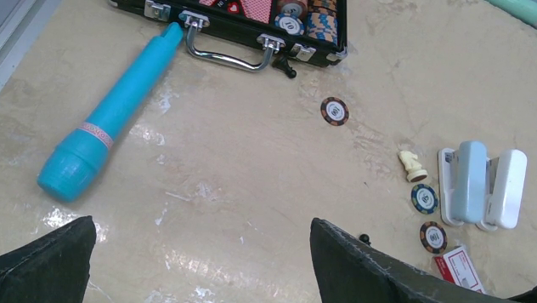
For alignment with the round blue poker chip @ (425, 202), is a left correction of the hand required? Reply YES or NO.
NO.

Determine if the end effector, advanced 500 mm along its pointing direction, would still be short of the round blue poker chip @ (425, 202). Reply YES or NO.
NO.

